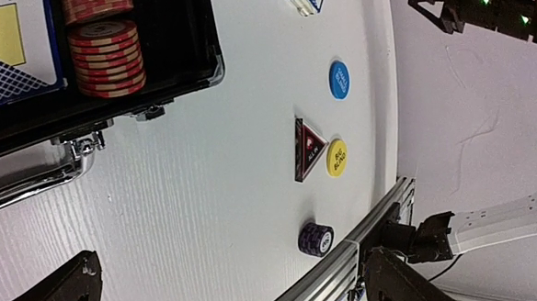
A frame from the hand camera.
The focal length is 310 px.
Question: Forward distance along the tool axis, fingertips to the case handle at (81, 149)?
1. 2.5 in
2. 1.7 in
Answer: 1.

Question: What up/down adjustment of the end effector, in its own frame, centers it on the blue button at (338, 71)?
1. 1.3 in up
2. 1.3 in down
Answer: 2.

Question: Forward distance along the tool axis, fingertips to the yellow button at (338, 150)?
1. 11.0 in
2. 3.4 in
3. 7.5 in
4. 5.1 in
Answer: 1.

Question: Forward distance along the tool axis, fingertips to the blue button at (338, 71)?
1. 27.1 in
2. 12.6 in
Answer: 2.

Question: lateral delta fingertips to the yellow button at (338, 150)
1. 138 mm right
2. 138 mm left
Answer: 1.

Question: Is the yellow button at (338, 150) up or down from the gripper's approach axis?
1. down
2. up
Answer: 1.

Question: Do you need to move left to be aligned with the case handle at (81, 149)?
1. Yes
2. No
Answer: 1.

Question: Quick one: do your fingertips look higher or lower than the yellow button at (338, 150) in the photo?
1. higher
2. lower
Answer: 2.

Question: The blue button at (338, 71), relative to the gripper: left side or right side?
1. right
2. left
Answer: 1.

